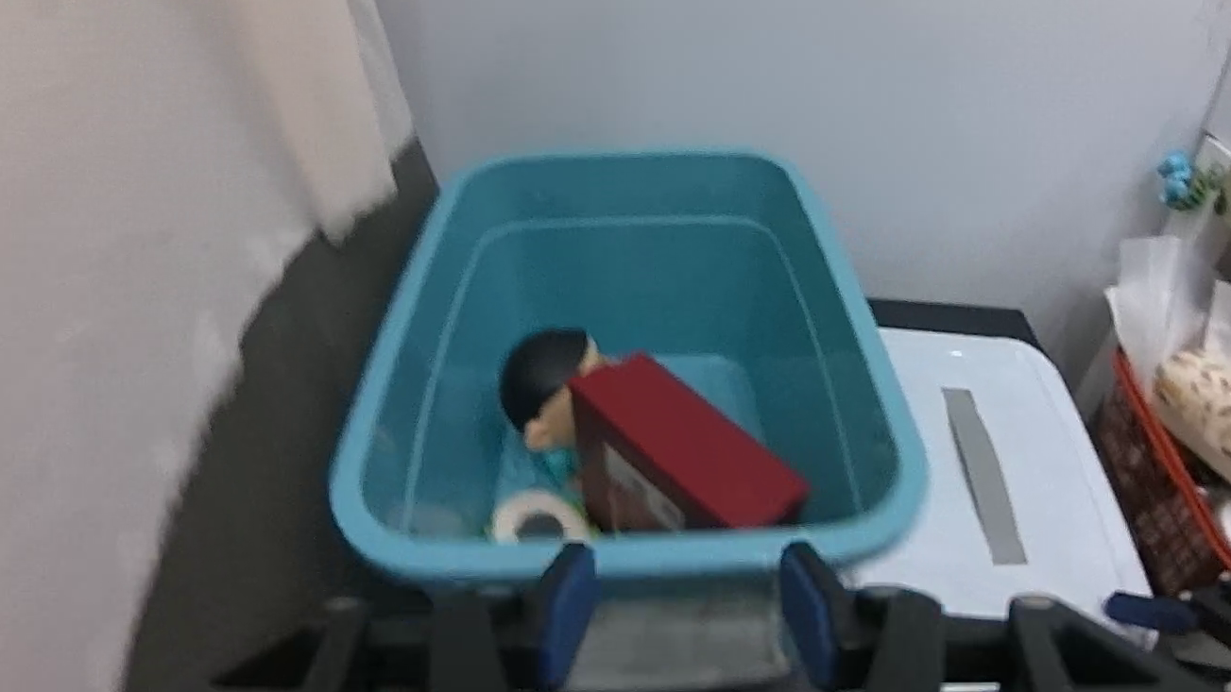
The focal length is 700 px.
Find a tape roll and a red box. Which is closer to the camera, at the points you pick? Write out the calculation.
Tape roll: pixel (531, 514), depth ~ 34.1 cm
Red box: pixel (662, 463), depth ~ 27.3 cm
Compare the depths: 27.3 < 34.1
Closer: red box
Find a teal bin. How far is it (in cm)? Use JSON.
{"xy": [709, 262], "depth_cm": 42.9}
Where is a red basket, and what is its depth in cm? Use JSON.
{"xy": [1176, 535], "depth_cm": 38.1}
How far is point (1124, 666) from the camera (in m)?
0.073
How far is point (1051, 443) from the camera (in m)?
0.417
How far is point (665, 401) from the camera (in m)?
0.299
